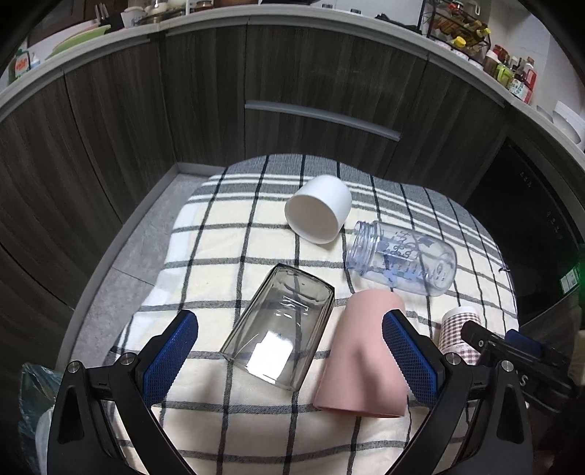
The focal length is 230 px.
Rebuilding this photo as paper cutout layers, should the pink cup near [362, 381] be placed in front of the white cup near [317, 210]?
Yes

In a re-render with exponential distance fog, which would show stronger contrast, the white cup near [317, 210] or the pink cup near [362, 381]?
The pink cup

In a coordinate system for this image where y increases upward, would the white cup near [317, 210] get a lower y value than the pink cup near [362, 381]?
No

If rows were numbered upward starting from the bottom edge, which of the pink cup near [362, 381] or the white cup near [317, 210] would be in a lower-numbered row?
The pink cup

